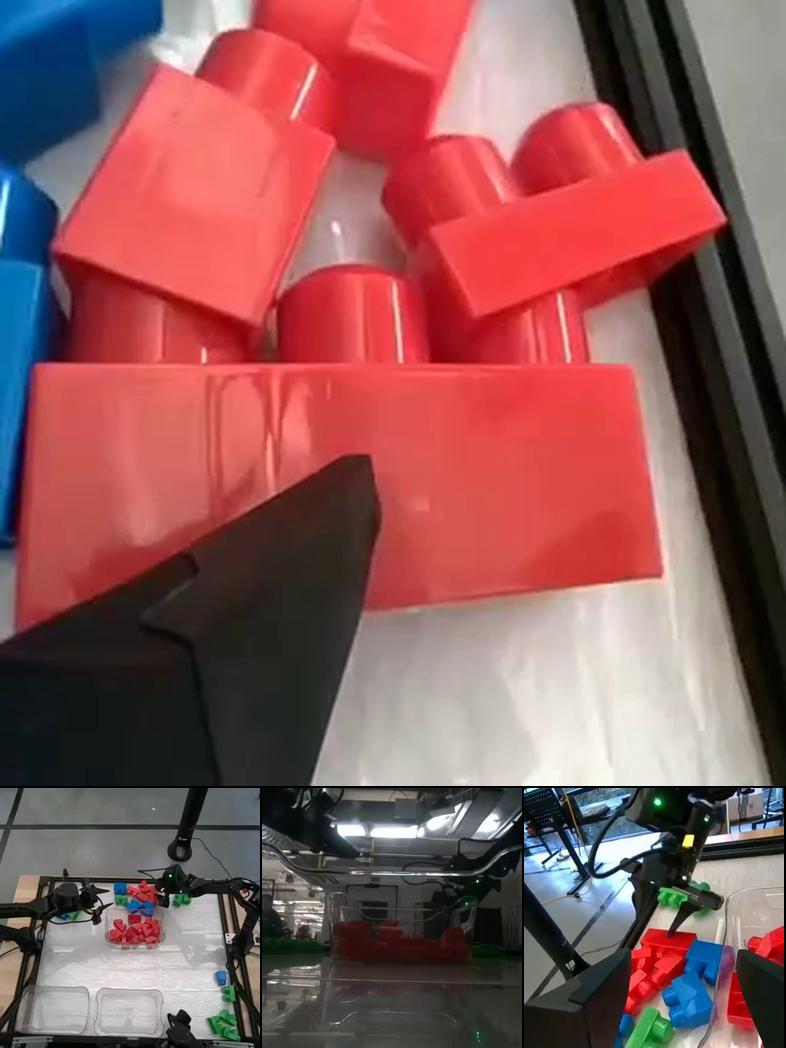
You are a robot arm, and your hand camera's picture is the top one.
Query: If the gripper were to line up with the large red brick seen at <481, 488>, would it shift left or right? Tell me briefly.
Result: For the large red brick seen at <481, 488>, it's left.
Query: The large red brick seen at <481, 488> is how far from the camera? No need to be exact. Tell me briefly.
Result: Looks like 13 cm.
